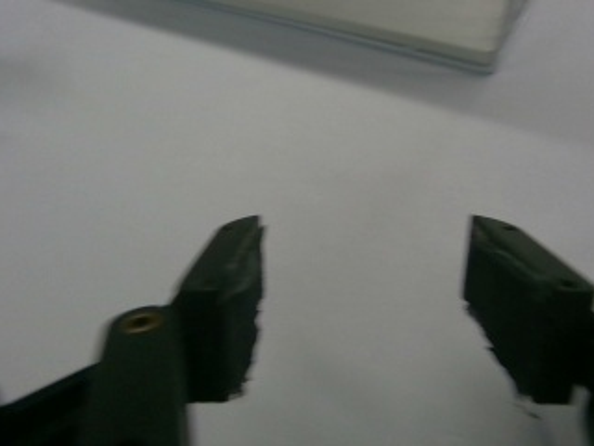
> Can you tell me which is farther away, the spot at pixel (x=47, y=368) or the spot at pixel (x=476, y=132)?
The spot at pixel (x=476, y=132)
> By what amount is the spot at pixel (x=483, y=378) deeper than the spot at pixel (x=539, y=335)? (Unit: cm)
Around 9.0cm
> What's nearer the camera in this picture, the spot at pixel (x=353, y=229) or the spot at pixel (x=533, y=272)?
The spot at pixel (x=533, y=272)
